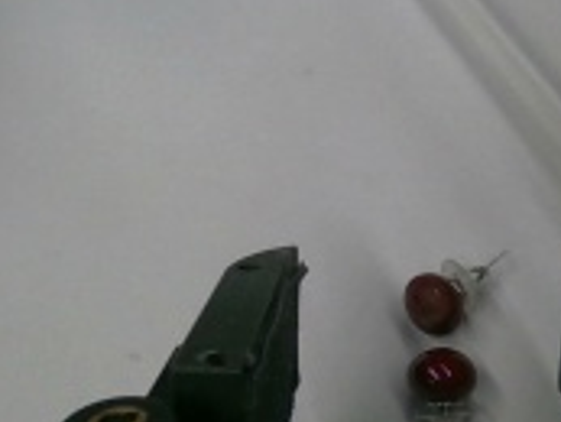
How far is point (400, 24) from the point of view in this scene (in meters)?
0.16

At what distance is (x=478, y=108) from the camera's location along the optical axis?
14.2cm

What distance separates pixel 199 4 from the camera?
17.6 cm

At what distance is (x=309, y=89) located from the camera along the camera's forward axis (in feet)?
0.51

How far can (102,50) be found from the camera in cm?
17.6

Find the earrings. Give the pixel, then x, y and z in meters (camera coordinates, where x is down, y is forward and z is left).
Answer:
[442, 378], at (0.027, 0.112, -0.027)

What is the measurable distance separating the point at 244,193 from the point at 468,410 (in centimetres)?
6.2

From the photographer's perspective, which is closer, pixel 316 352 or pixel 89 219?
pixel 316 352

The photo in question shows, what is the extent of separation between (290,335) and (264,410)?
0.02 meters

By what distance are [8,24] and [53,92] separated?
0.03 m

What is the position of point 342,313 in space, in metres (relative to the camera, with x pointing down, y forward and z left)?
(0.019, 0.129, -0.012)

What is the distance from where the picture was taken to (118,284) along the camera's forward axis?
0.473 feet

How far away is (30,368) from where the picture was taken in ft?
0.46

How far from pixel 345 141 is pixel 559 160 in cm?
4.3

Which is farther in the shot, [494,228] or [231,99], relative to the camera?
[231,99]

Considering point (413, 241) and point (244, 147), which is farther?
point (244, 147)

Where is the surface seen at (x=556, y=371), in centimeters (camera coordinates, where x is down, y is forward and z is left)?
(2.7, 11.4, -4.7)

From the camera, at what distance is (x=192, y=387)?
6.9cm
